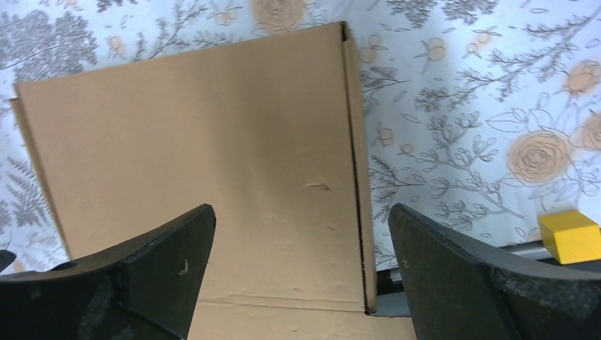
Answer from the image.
The yellow block near (570, 233) is placed, relative to the box near (222, 127), to the right in this shot.
Along the image's vertical axis, the box near (222, 127) is displaced from the yellow block near (570, 233) in this direction: up.
